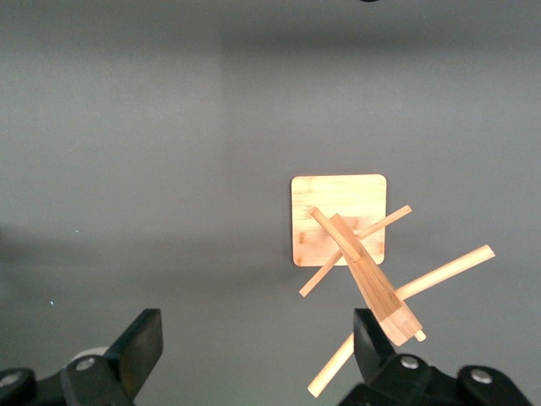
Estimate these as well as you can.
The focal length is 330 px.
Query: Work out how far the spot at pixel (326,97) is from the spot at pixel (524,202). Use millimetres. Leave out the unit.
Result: 389
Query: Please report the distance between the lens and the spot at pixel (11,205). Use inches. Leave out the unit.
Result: 23.4
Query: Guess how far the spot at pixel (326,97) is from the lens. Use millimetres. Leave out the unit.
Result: 542
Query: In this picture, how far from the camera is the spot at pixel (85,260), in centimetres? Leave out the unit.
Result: 60.8
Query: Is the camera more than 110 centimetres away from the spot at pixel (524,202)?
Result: no
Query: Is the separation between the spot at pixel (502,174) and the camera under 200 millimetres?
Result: no
